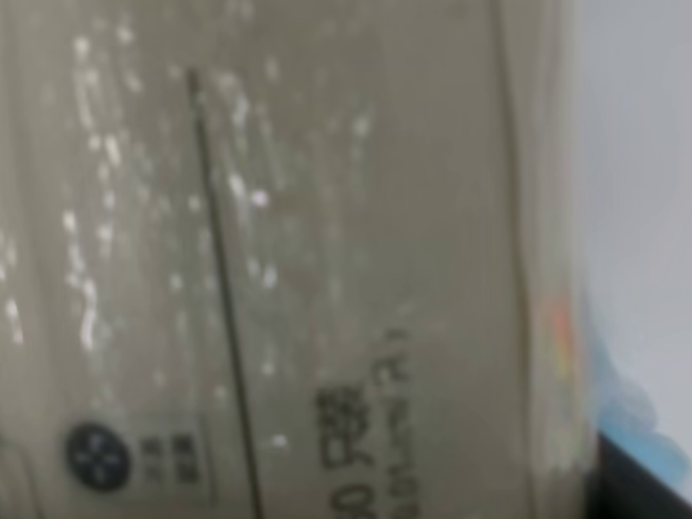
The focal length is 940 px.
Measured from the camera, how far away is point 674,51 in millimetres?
401

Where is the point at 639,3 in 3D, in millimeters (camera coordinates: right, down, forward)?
(124, -108, 403)

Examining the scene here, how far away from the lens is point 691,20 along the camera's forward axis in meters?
0.403

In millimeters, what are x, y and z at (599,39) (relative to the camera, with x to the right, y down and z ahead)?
(107, -93, 400)

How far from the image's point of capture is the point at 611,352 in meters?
0.357

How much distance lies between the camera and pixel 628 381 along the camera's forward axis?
1.160 feet

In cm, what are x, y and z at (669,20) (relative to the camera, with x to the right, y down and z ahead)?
(13.8, -10.1, 40.3)

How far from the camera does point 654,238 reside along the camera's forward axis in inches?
14.71

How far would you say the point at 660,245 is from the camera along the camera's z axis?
37.3 centimetres

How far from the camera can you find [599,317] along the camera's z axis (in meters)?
0.361

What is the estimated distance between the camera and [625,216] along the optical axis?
0.376m

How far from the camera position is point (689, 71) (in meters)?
0.399

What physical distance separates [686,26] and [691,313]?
12.6 cm
